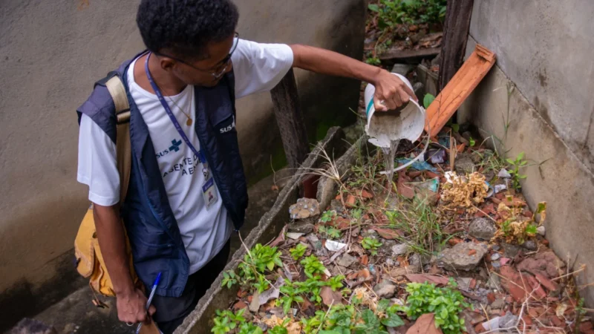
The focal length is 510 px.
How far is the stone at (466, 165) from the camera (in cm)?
315.6
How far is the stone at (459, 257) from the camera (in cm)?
251.8
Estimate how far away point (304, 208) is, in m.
2.955
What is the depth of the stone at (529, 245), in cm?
259.1
